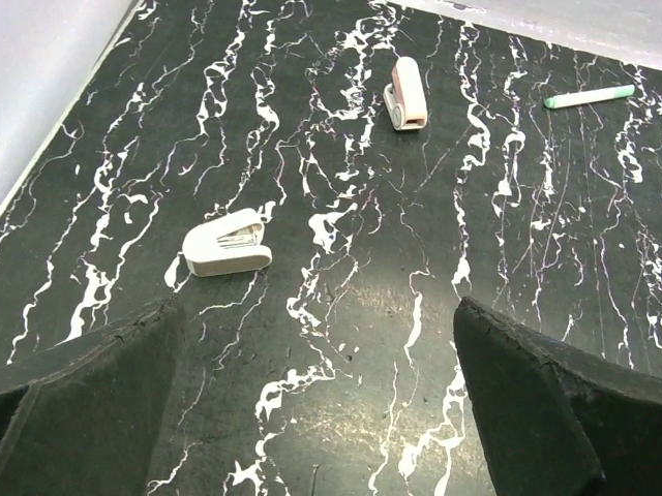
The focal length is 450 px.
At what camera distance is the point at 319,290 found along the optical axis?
36.1 centimetres

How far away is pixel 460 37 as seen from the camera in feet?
1.78

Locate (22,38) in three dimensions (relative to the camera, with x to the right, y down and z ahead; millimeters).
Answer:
(-264, -179, 376)

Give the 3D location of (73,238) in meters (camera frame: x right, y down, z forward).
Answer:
(-0.206, -0.008, 0.354)

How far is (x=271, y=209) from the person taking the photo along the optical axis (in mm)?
392

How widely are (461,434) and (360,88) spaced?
1.142 ft

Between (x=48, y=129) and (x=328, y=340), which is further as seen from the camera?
(x=48, y=129)

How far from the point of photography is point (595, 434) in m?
0.07

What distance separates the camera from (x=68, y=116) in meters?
0.41

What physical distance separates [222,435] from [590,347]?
300mm

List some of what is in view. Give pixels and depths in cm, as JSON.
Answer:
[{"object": "green pen", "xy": [588, 97], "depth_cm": 51.5}]

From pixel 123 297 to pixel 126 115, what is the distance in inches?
7.32

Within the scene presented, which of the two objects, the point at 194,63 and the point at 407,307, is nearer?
the point at 407,307

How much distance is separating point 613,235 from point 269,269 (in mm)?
329

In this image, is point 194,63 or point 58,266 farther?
point 194,63

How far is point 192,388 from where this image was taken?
31.3cm

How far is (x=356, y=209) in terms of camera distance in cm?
40.3

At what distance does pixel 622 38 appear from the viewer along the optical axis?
56.7 centimetres
